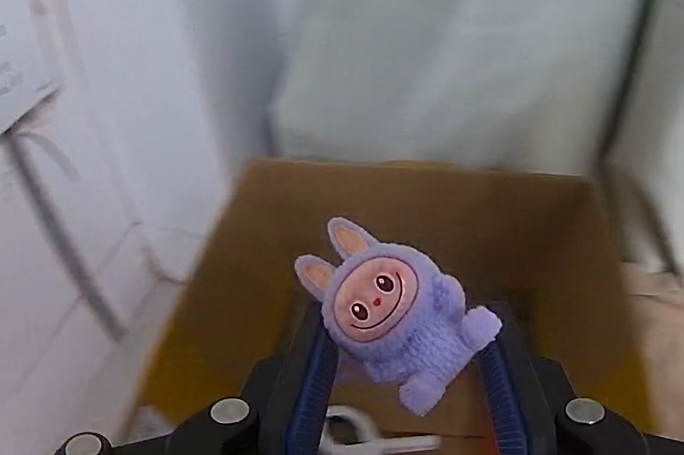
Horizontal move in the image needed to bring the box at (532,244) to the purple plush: left.
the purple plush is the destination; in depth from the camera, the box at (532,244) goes closer
